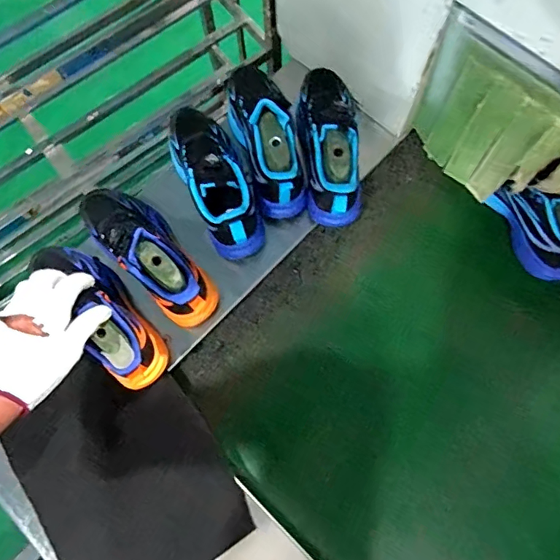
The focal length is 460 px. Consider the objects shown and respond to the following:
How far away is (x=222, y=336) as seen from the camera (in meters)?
0.685

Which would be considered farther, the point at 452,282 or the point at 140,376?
the point at 452,282

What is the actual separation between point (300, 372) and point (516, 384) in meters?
0.304

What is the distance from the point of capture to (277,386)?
0.671 metres

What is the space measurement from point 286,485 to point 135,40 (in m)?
0.915

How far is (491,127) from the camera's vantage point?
0.607 meters

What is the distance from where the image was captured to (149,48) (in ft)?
3.319

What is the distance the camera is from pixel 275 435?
0.649 metres

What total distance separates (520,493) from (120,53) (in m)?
1.076

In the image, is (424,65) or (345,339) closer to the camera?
(424,65)

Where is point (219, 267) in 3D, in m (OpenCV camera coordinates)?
(-0.094, -0.019, 0.721)

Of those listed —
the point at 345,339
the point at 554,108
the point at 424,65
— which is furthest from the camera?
the point at 345,339

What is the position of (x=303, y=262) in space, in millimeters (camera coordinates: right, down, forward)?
(36, -27, 711)

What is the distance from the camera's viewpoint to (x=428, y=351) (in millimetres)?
672

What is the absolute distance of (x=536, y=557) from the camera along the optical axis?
0.628m

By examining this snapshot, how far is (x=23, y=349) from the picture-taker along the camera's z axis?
19.56 inches

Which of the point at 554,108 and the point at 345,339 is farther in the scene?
the point at 345,339

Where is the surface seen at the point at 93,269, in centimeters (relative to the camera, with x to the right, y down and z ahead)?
(-25.7, -1.5, 64.0)

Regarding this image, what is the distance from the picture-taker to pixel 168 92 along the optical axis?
1.264 m

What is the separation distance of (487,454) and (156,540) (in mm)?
457

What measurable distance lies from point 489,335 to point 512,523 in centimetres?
25.7

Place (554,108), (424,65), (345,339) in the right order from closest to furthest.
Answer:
1. (554,108)
2. (424,65)
3. (345,339)

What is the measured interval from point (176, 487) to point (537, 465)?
497mm
